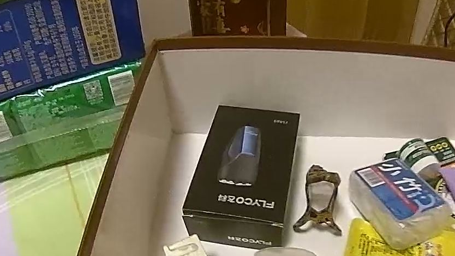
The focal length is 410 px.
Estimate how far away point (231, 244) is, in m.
0.331
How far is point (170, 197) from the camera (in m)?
0.366
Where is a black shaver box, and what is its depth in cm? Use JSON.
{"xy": [239, 190], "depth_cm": 31.5}
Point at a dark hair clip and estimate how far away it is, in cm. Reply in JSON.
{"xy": [321, 185], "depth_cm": 33.5}
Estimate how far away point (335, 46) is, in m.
0.338
